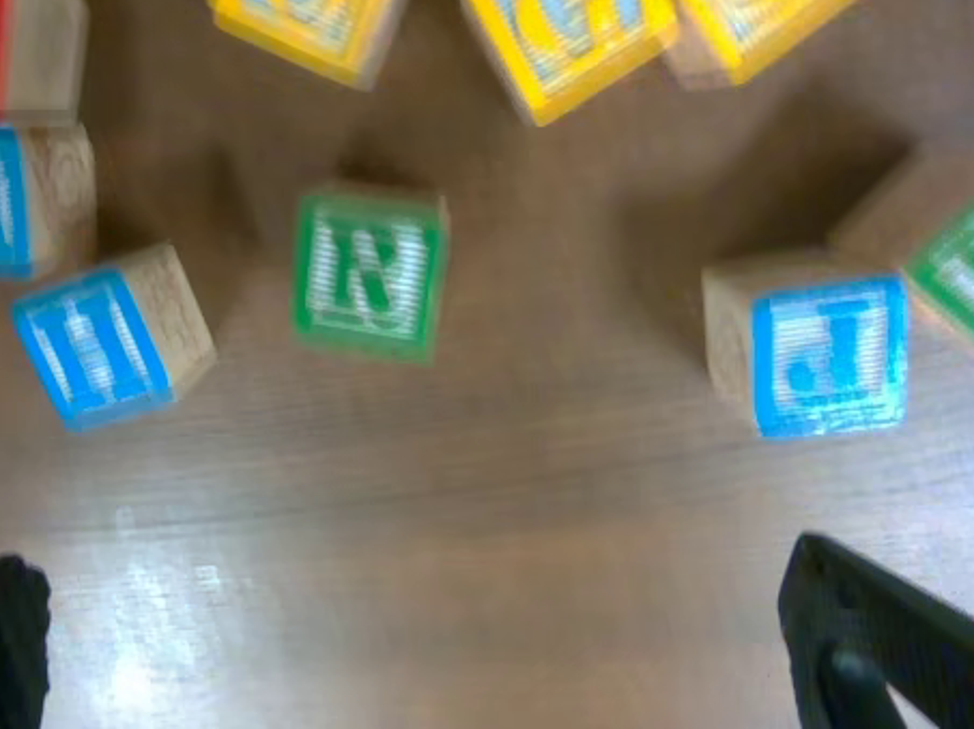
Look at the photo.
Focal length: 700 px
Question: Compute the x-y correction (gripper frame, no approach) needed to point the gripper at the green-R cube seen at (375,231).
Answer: left: 0.3 centimeters, up: 2.9 centimeters

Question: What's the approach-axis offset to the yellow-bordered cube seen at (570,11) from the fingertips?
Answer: about 7.2 centimeters

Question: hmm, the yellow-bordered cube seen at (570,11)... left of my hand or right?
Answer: right

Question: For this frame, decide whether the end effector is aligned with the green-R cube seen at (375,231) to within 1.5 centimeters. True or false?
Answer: false

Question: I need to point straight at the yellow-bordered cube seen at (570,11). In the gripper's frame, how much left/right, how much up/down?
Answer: right: 3.4 centimeters, up: 7.1 centimeters

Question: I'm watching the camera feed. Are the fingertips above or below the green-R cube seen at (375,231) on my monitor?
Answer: below

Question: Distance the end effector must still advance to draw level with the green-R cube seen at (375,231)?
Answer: about 7.0 centimeters

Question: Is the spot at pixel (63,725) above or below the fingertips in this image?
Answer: below

